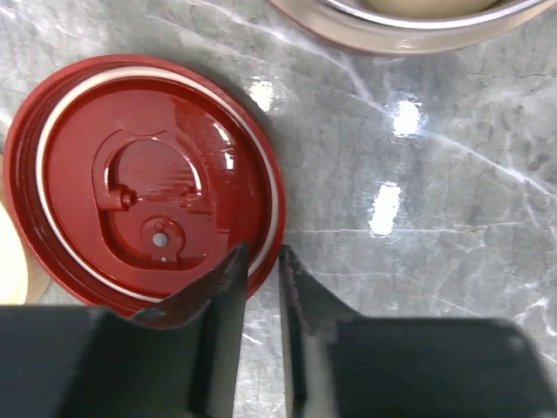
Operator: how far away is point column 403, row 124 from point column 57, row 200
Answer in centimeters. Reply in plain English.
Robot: distance from point column 57, row 200 to point column 403, row 124 is roughly 15.3 cm
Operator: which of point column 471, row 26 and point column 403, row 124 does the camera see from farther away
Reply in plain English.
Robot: Comparing point column 403, row 124 and point column 471, row 26, the more distant object is point column 403, row 124.
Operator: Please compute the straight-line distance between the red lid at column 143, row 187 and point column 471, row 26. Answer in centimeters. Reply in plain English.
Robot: The direct distance between the red lid at column 143, row 187 and point column 471, row 26 works out to 13.0 cm.
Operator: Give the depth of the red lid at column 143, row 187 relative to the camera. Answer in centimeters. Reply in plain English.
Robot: The distance between the lens and the red lid at column 143, row 187 is 14.9 cm.
